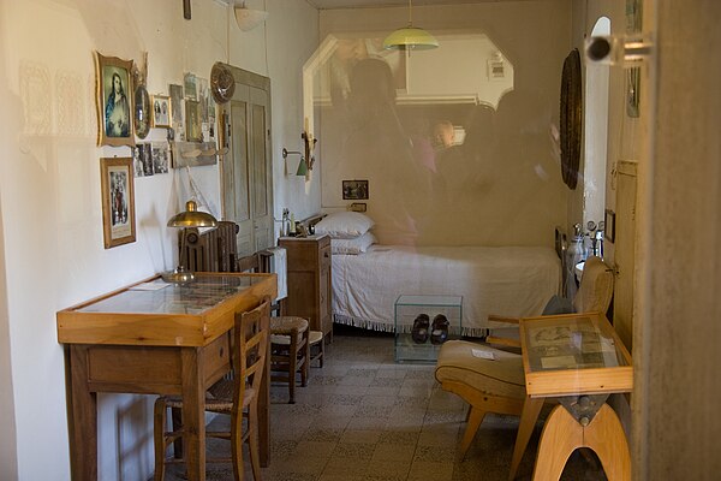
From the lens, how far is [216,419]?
13.9 ft

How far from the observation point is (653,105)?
1.06m

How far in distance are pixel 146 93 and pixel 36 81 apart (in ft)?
2.78

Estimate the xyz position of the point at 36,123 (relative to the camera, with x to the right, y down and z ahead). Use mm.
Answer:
(-1047, -379, 2666)

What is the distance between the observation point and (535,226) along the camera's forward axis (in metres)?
5.95

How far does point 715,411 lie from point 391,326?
4.79 metres

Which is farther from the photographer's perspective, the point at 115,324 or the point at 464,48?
the point at 464,48

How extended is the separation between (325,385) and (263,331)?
1576mm

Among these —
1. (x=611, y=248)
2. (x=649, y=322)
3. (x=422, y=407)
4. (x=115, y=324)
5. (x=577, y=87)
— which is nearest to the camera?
(x=649, y=322)

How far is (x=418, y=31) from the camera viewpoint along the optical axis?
19.4 feet

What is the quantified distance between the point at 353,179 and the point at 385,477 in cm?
297

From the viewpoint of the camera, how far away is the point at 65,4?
2.86 meters

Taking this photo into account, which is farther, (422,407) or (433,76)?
(433,76)

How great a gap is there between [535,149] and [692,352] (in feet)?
16.5

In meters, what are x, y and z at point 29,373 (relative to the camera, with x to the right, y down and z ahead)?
(-1.06, 0.42, 2.63)

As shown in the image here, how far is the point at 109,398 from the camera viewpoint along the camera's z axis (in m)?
3.13

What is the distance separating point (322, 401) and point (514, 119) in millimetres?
2586

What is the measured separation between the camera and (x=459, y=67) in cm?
589

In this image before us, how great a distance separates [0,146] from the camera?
2.47 metres

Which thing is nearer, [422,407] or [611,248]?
[611,248]

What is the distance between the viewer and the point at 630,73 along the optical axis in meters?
3.21

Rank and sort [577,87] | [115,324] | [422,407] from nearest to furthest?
1. [115,324]
2. [422,407]
3. [577,87]

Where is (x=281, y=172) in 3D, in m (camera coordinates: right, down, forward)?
(-0.53, -0.46, 5.55)
